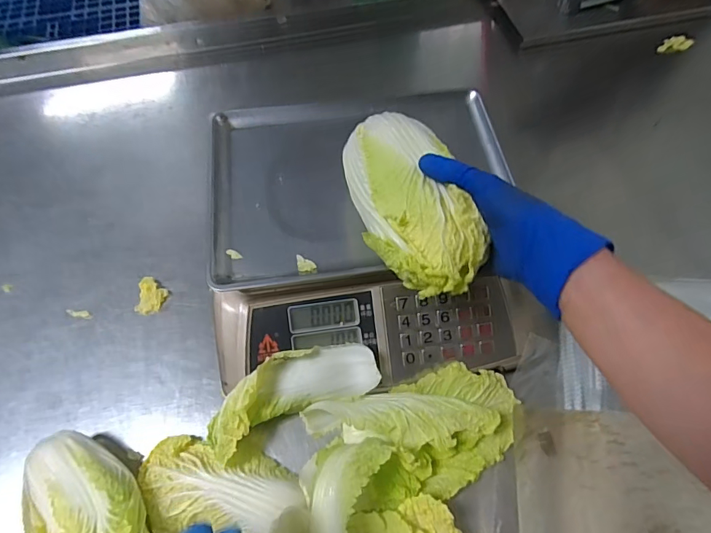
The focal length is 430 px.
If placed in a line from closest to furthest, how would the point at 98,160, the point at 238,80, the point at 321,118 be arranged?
the point at 321,118 → the point at 98,160 → the point at 238,80

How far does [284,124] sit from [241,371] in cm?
30.4

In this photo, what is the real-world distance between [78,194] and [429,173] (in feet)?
1.78

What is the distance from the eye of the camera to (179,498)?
1.349 ft

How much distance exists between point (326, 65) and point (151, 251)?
454 millimetres

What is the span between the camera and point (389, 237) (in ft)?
1.16

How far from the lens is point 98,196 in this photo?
63.7cm

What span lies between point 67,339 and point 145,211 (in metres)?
0.19

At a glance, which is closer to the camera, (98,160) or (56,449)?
(56,449)

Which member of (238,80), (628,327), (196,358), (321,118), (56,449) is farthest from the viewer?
(238,80)

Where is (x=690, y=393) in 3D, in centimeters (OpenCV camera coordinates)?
(19.0, 7.2, 23.9)

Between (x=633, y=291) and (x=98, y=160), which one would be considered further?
(x=98, y=160)

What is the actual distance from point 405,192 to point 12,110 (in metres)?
0.71

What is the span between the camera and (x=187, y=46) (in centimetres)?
78.3

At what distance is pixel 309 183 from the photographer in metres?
0.50

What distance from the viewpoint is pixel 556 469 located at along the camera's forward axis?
1.444 feet

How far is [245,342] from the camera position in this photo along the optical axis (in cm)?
45.0

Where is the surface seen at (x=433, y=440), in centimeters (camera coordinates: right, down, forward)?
(7.8, 17.2, 42.4)

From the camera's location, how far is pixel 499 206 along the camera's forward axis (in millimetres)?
328

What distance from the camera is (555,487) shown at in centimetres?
43.4

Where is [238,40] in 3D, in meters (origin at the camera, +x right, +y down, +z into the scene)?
(-0.210, -0.406, 0.783)

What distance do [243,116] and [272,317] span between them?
25.9 cm

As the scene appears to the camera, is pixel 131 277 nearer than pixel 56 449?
No
